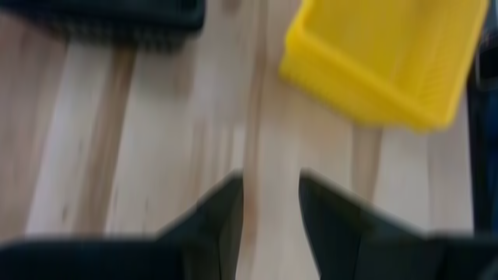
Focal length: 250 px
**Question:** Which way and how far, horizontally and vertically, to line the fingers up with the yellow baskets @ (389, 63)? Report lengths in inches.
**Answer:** right 4.9, then up 1.8

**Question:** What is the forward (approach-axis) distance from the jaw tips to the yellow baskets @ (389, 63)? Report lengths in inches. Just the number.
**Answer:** 6.2

